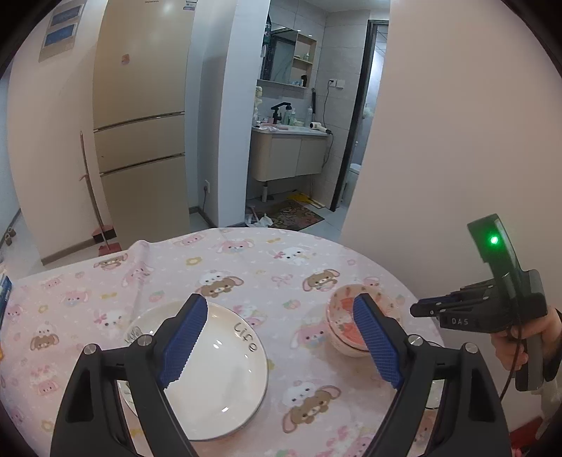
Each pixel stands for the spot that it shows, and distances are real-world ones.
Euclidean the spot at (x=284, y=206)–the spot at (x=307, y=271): 182.0 centimeters
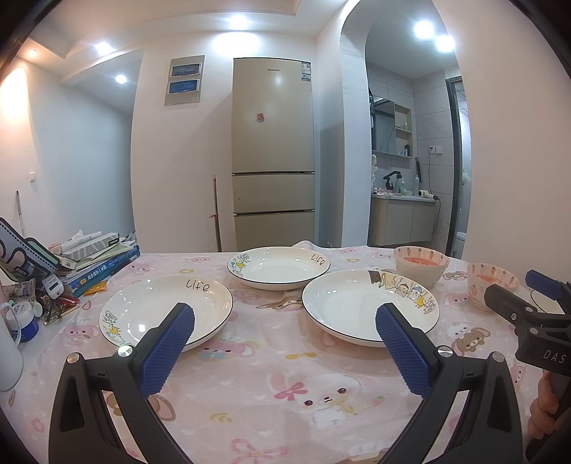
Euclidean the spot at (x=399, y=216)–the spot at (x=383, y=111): 113.9 centimeters
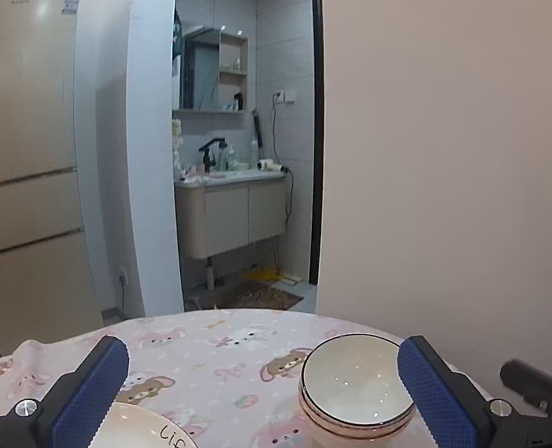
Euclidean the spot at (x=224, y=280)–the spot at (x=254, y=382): 204.8 centimeters
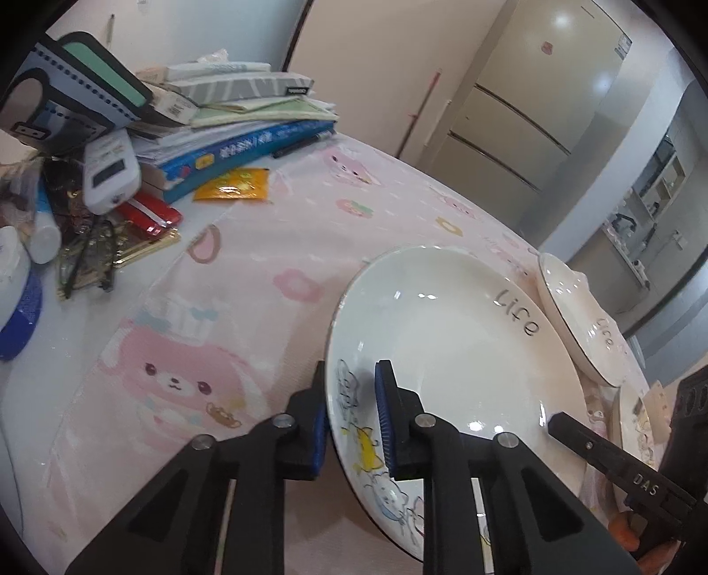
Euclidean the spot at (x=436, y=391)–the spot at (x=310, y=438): 9.5 centimeters
